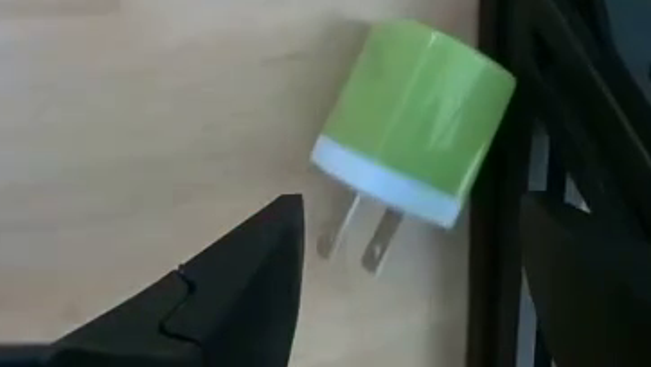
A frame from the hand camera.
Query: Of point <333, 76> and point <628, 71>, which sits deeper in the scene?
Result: Point <333, 76>.
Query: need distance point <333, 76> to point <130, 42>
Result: Roughly 4.4 cm.
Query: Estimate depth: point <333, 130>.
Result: Roughly 12.2 cm.
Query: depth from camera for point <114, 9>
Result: Roughly 11.2 cm.
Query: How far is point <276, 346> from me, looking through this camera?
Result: Roughly 8.9 cm.
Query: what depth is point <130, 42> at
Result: Roughly 11.5 cm.
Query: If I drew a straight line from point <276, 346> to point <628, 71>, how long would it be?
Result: Roughly 7.9 cm.
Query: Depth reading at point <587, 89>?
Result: Roughly 11.4 cm.
